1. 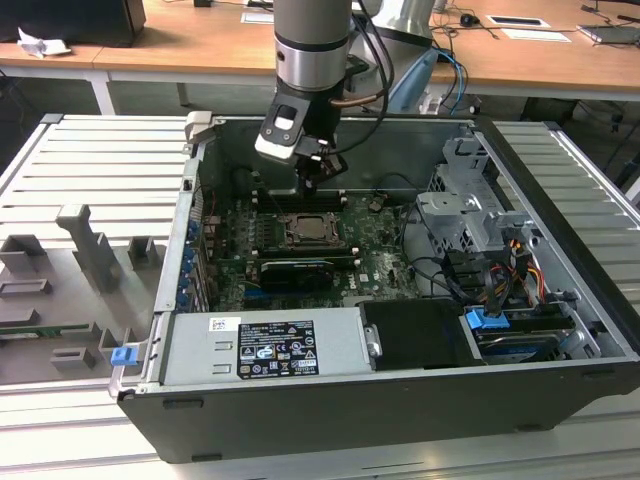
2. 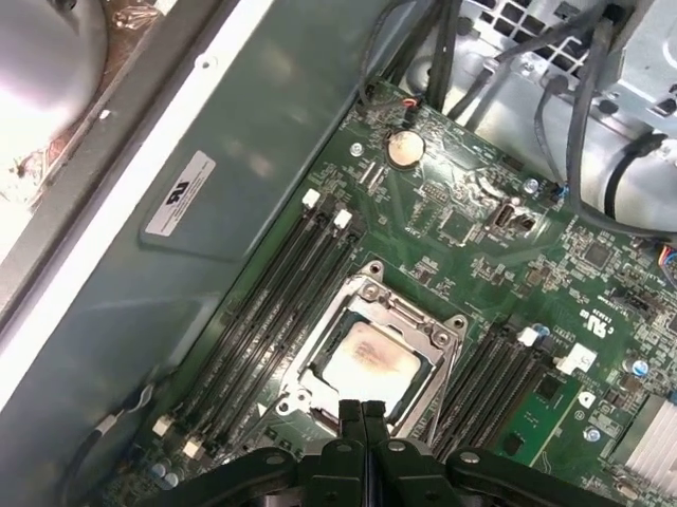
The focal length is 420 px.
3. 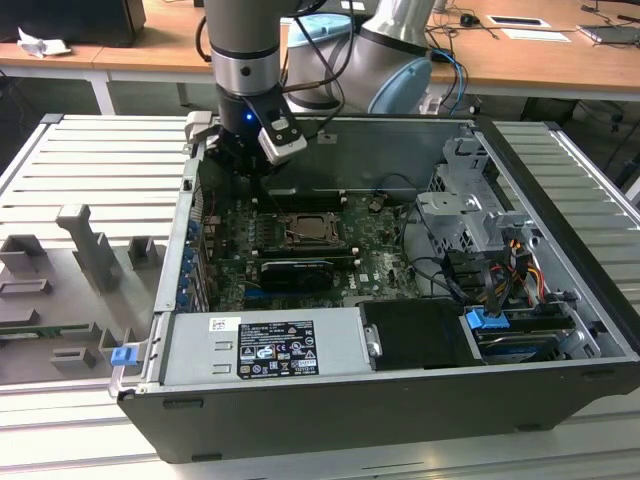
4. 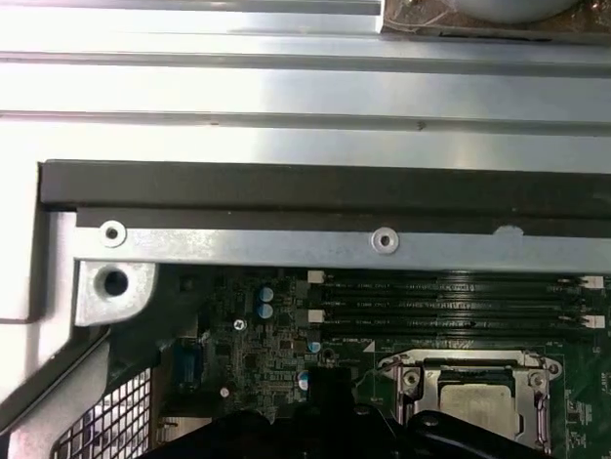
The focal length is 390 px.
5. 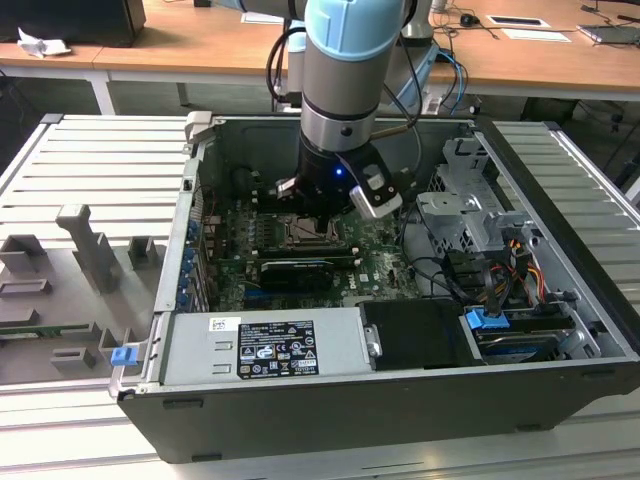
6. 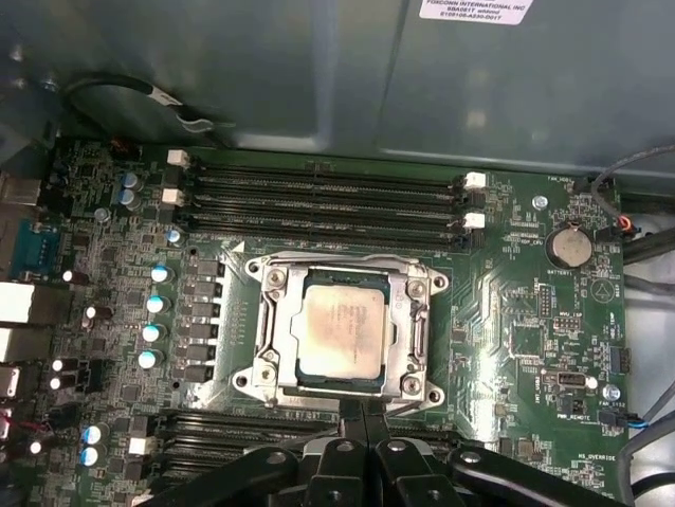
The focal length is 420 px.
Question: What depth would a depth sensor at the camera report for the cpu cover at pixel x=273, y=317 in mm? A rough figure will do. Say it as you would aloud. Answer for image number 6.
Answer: two hundred four millimetres

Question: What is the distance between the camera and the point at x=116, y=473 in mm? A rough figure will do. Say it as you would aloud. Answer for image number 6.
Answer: one hundred ninety-five millimetres

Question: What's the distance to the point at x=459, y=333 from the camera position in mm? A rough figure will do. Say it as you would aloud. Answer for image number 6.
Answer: two hundred ten millimetres

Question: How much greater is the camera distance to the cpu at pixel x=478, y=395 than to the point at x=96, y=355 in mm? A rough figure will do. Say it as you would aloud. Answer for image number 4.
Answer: one hundred twenty-two millimetres

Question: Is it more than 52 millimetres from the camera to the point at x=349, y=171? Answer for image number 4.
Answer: yep

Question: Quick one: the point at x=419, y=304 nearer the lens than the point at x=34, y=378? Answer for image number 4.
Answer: nope

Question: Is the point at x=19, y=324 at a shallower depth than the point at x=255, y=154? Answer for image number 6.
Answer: yep

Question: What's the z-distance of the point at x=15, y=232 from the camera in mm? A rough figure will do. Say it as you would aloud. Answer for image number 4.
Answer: seventy millimetres

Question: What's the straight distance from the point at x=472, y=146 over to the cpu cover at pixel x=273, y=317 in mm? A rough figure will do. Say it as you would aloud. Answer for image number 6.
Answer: one hundred twenty-eight millimetres

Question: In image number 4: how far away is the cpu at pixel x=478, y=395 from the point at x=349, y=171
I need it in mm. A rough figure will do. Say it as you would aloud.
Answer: one hundred eighty-seven millimetres

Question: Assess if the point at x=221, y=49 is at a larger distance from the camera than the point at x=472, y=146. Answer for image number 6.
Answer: nope

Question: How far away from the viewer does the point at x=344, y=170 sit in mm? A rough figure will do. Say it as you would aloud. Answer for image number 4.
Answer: seventy-two millimetres

